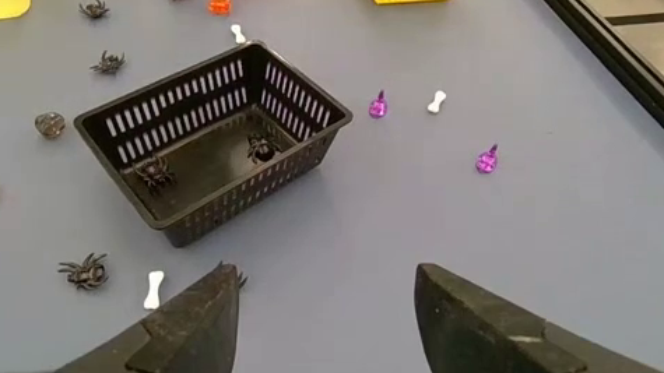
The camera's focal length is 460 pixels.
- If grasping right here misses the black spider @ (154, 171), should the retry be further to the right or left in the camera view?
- Left.
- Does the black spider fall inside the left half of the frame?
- Yes.
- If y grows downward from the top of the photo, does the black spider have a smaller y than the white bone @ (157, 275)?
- Yes.
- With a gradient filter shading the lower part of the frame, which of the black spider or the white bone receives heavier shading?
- The white bone.
